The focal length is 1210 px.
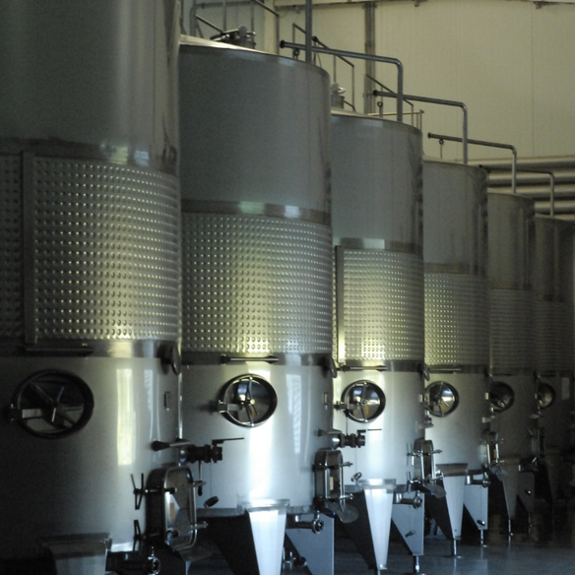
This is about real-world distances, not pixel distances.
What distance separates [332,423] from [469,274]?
4017 millimetres

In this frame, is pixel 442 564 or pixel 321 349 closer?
pixel 321 349

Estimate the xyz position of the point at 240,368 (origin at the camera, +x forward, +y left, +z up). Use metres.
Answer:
(7.61, 0.29, -0.51)

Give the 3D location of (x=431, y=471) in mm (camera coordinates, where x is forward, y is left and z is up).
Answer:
(10156, -1212, -1543)

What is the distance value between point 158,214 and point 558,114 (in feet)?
43.0

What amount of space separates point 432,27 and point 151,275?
13.3 meters

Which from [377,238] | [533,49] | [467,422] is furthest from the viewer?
[533,49]

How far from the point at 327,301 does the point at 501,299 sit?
6.23 metres

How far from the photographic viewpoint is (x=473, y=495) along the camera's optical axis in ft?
40.3

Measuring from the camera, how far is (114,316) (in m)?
5.96

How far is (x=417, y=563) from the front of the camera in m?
10.2

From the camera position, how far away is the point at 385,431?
32.2ft

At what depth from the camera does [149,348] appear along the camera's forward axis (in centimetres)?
617

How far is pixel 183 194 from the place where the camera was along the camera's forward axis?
7.64 metres

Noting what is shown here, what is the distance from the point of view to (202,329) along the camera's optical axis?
754cm

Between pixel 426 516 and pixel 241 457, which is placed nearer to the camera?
pixel 241 457

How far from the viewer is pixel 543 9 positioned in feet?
59.7

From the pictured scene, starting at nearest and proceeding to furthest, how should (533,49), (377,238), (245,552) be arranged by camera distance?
(245,552)
(377,238)
(533,49)

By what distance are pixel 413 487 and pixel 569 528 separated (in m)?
4.22

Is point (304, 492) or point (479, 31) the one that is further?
point (479, 31)

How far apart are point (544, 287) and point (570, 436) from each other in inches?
82.1

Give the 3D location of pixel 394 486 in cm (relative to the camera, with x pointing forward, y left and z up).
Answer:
(976, -86, -161)

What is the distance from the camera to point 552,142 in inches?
721
